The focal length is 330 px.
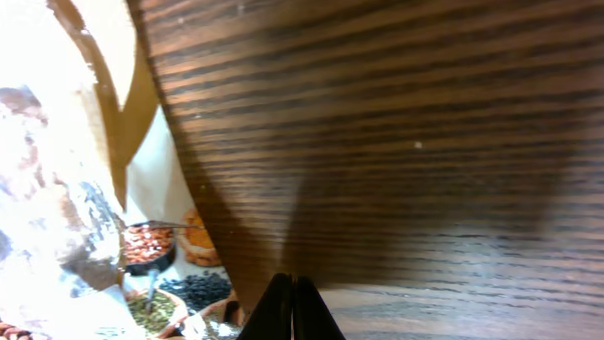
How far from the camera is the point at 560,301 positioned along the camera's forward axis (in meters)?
0.07

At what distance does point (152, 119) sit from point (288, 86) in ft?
0.15

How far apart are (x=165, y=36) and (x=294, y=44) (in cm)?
3.4

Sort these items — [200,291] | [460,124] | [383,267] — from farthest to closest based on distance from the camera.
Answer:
[200,291]
[383,267]
[460,124]

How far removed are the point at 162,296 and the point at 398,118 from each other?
0.10 m

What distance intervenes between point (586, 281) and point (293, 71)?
7.7 cm

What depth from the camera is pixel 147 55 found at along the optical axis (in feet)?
0.28

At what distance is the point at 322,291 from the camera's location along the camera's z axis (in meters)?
0.10

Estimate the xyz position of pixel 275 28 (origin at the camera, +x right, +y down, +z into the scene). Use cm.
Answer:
(-0.5, -2.9, 6.7)

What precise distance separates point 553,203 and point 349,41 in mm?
51

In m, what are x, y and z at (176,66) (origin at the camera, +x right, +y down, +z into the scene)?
(-0.031, -0.026, 0.080)

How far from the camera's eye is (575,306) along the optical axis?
7.3 cm

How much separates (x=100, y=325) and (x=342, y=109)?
0.399 ft

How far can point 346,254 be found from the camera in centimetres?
8.8

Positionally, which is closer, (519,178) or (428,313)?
(519,178)

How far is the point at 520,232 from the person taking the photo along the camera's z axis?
69 mm

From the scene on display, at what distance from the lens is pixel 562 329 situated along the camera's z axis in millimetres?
77

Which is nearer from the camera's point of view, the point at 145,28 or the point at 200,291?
the point at 145,28

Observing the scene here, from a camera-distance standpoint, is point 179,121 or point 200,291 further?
point 200,291

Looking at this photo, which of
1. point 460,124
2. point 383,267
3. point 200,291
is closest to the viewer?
point 460,124

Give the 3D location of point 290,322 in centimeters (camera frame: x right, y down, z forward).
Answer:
(-0.3, 3.6, 7.6)

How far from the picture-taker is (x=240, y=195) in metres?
0.09

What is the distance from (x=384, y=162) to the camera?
73 millimetres
